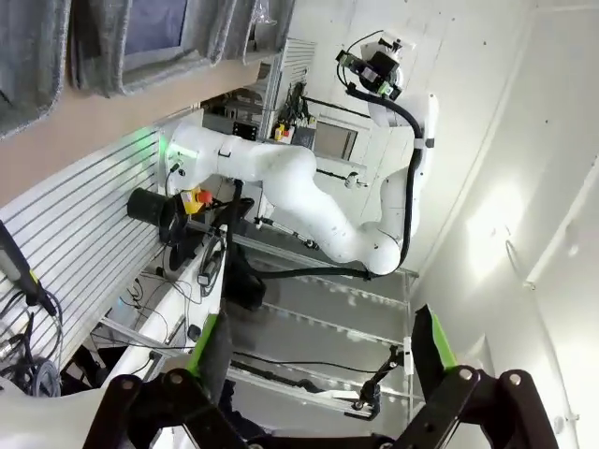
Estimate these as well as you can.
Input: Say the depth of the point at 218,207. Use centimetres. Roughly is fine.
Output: That's 218 centimetres.
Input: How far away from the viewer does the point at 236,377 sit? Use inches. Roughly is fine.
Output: Somewhere near 30 inches.
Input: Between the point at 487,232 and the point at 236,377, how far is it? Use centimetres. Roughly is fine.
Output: 270 centimetres or so.
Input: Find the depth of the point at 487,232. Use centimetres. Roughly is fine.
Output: I'd estimate 274 centimetres.
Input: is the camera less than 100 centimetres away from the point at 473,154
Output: Nope.
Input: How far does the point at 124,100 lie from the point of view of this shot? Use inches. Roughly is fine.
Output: Roughly 16 inches.
